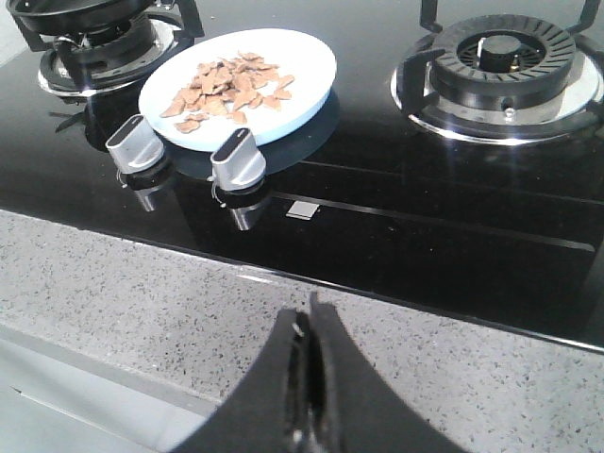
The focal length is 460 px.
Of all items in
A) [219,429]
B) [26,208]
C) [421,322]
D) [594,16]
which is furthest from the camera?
[594,16]

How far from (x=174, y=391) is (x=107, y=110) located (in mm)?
322

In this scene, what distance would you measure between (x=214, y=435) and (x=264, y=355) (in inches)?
0.91

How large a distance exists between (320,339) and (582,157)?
31.9 centimetres

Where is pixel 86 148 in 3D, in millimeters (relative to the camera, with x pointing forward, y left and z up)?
(438, 199, 63)

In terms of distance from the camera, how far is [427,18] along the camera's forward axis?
1.519 ft

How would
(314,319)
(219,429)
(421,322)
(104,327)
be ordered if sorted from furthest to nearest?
(104,327), (421,322), (314,319), (219,429)

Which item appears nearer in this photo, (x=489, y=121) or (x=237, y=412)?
(x=237, y=412)

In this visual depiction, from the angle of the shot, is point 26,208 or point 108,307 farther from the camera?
point 26,208

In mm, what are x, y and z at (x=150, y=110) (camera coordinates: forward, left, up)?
(432, 137, 97)

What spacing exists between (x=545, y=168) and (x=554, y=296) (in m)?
0.109

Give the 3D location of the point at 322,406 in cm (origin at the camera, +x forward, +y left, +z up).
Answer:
(7.7, -0.4, -3.1)

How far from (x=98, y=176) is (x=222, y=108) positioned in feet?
0.407

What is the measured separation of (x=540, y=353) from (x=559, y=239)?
7.9 cm

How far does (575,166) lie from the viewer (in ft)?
1.082

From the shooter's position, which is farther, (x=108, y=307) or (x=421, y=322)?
(x=108, y=307)

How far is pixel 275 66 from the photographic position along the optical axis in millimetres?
471

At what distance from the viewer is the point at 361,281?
29.0 cm

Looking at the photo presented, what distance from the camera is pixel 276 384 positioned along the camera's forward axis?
0.251ft

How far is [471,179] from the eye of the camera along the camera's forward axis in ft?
1.102

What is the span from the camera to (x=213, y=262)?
1.062 feet

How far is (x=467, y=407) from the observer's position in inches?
9.28

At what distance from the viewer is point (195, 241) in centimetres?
33.7
